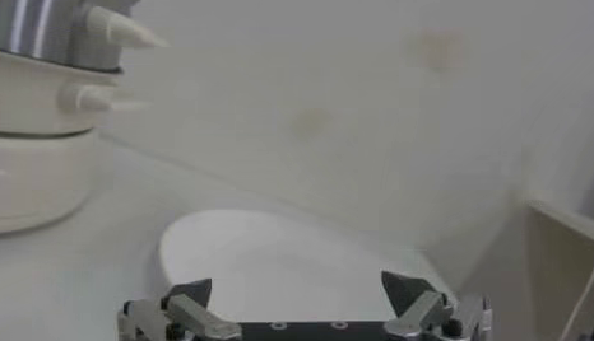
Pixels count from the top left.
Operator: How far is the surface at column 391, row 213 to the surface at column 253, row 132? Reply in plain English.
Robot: My estimate is 279 mm.
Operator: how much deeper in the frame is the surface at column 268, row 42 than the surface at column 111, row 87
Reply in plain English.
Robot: The gap is 325 mm.
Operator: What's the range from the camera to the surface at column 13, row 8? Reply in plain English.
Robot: 271 mm or so.
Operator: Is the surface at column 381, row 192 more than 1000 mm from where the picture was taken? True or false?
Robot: false
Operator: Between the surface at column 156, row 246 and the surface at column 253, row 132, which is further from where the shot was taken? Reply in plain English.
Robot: That's the surface at column 253, row 132.
